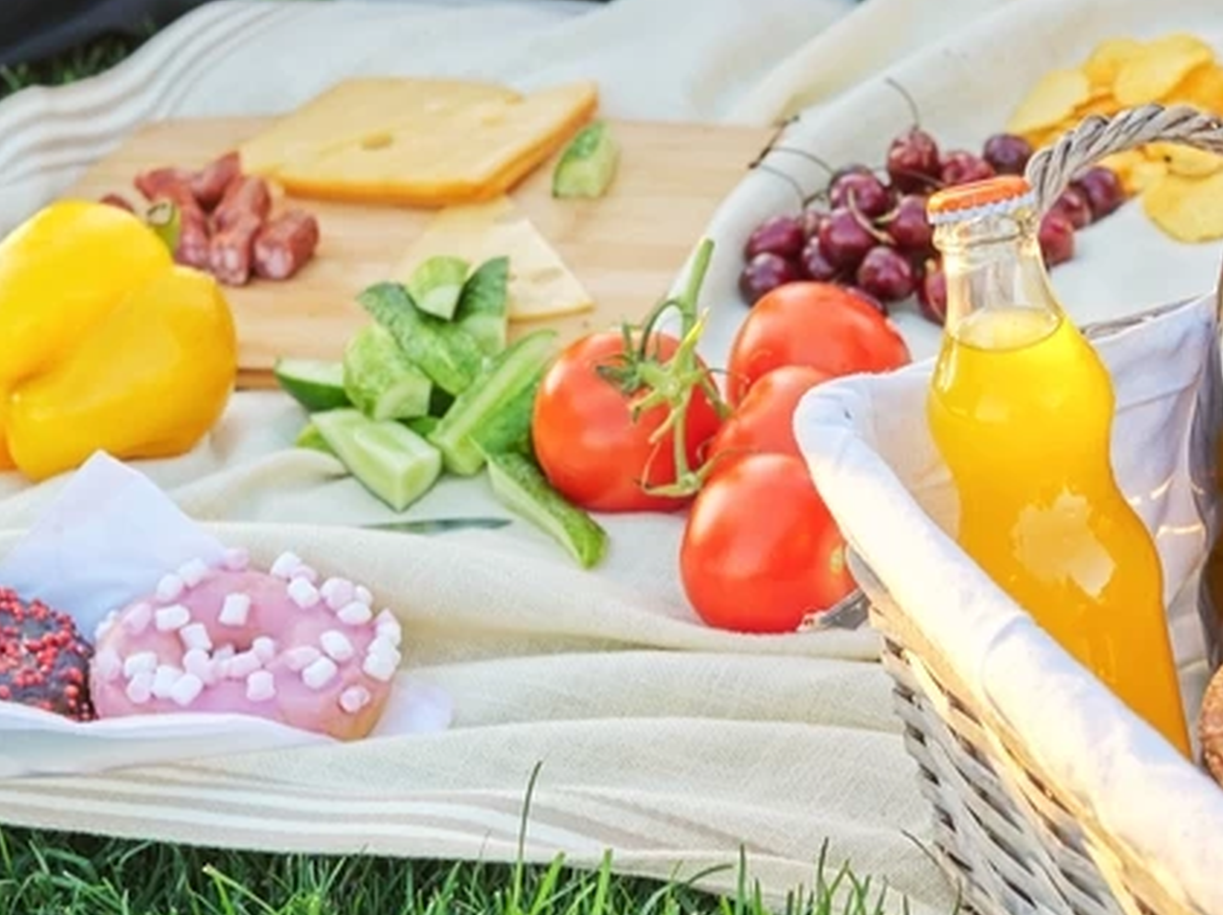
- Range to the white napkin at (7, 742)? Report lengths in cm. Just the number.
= 143.0
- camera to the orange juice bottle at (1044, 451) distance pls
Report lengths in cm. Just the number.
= 127.5
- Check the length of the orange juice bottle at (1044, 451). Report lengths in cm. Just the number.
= 17.8
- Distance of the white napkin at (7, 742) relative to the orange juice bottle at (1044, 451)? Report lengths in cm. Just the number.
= 38.5
